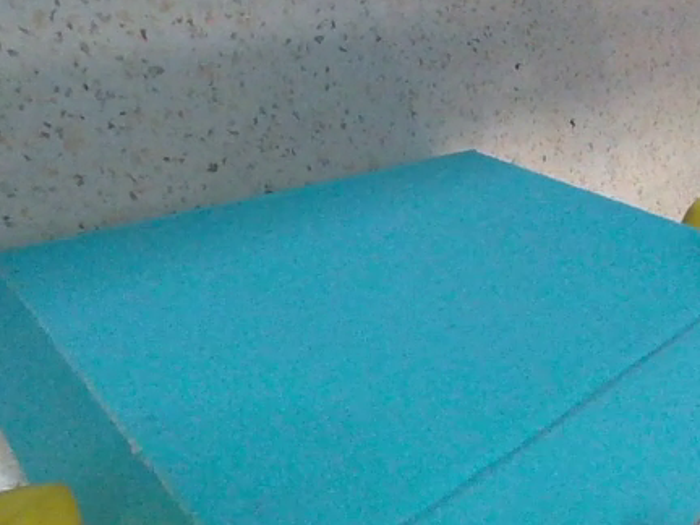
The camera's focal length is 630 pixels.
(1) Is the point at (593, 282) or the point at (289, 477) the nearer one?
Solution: point at (289, 477)
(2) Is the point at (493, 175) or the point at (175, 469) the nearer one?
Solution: point at (175, 469)
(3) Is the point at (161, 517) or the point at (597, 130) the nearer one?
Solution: point at (161, 517)
